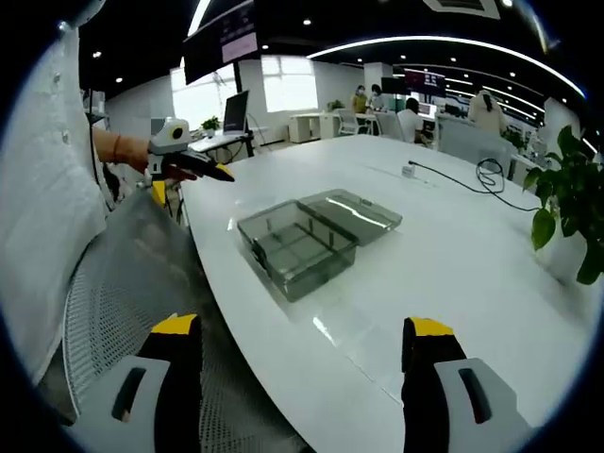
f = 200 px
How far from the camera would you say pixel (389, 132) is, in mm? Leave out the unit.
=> 1910
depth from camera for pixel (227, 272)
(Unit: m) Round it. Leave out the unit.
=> 0.29
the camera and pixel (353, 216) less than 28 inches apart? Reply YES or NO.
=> YES
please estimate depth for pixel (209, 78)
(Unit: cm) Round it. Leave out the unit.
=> 340
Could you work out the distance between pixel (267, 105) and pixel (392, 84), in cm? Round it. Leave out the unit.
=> 318
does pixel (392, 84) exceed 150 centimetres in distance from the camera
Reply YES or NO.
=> YES
